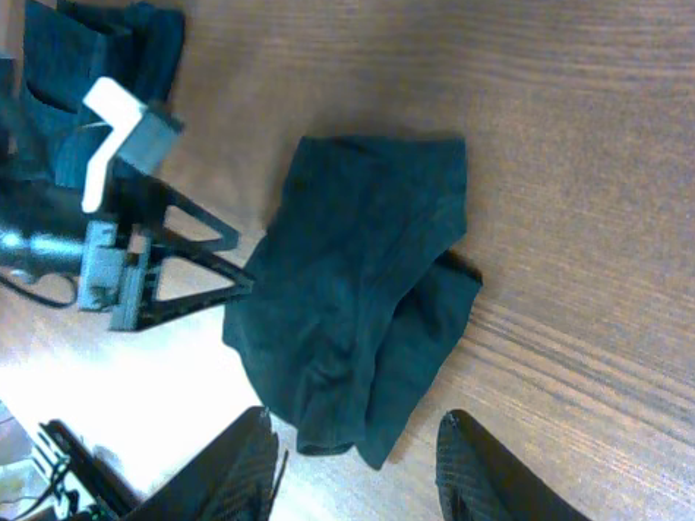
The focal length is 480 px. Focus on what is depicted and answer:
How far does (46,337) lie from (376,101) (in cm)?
58.8

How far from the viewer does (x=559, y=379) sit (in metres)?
0.27

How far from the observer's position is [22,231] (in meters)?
0.28

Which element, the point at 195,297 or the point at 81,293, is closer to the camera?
the point at 81,293

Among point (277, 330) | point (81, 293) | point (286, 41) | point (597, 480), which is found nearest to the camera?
point (597, 480)

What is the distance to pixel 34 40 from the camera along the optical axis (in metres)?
0.57

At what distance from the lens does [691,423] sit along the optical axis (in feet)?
0.76

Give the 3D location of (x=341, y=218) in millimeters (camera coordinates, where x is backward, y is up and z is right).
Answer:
(-338, 30, -4)

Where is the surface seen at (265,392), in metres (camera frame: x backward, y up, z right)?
(-0.353, -0.098, -0.061)

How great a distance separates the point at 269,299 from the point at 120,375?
1.004 ft

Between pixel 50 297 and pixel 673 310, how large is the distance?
704mm

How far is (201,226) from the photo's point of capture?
0.46 m

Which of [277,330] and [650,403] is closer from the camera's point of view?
[650,403]

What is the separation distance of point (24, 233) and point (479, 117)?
283mm

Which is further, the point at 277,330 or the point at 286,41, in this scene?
the point at 286,41

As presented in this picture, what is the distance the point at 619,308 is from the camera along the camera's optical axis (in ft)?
0.83

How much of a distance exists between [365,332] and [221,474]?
0.24m

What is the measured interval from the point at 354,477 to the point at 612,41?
0.33 m

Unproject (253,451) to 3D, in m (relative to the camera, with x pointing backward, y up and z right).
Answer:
(-0.082, -0.033, -0.016)

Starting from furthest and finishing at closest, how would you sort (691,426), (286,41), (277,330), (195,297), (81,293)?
(286,41) → (277,330) → (195,297) → (81,293) → (691,426)

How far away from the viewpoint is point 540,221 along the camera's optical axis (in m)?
0.28

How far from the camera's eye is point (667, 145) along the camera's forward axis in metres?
0.24

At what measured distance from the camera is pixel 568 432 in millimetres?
266
